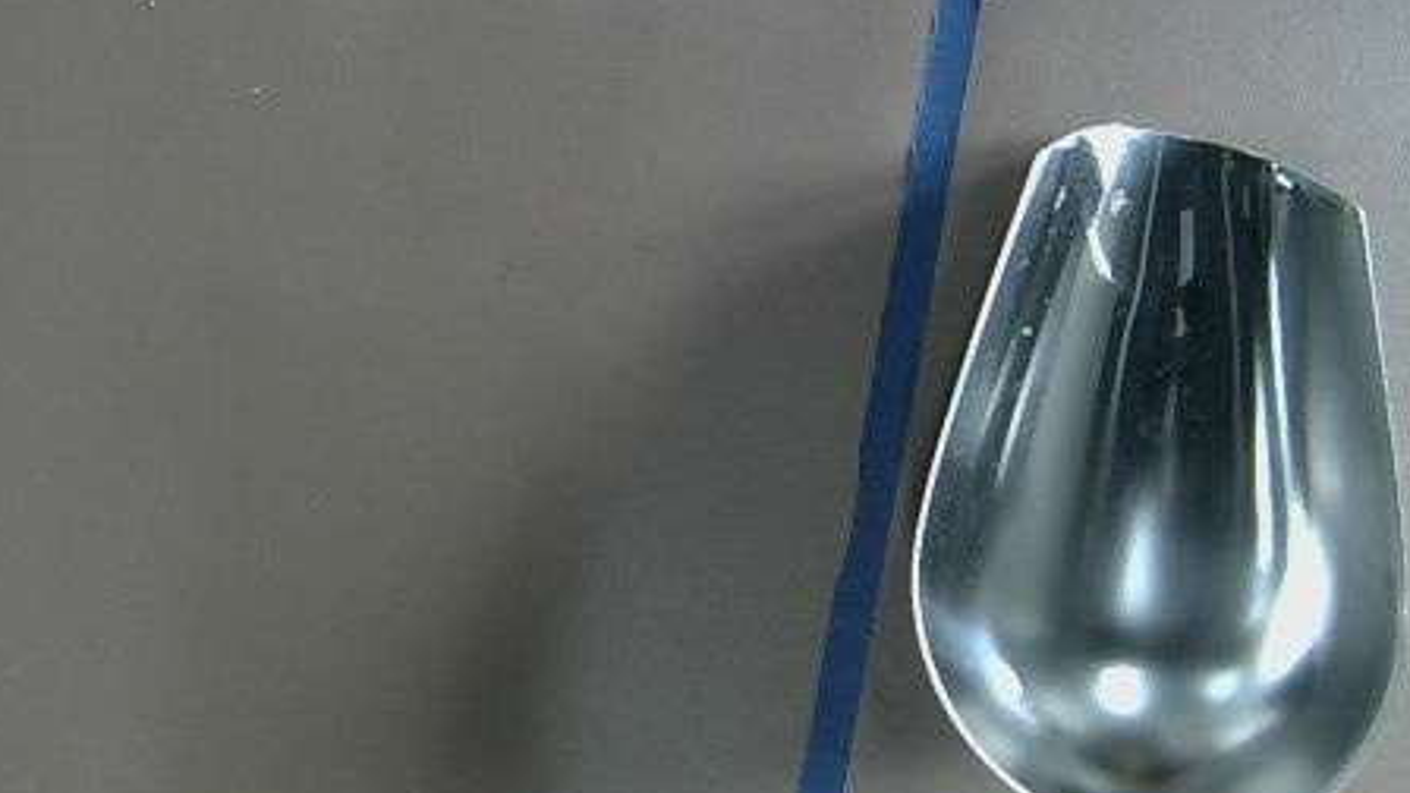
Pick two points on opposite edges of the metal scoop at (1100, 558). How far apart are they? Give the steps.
Physical size ≈ 9.9 cm
Edges: (914, 558), (1402, 558)
Apparent size = 1402 − 914 = 488 px
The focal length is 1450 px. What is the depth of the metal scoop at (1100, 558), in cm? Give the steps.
Distance from the camera = focal length × physical size ÷ apparent size = 1450 × 9.9 ÷ 488 = 29.4 cm
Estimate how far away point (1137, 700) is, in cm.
30.2
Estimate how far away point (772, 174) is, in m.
0.335
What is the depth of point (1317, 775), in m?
0.281
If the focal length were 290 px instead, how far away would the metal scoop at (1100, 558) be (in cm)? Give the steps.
Distance from the camera = focal length × physical size ÷ apparent size = 290 × 9.9 ÷ 488 = 5.9 cm
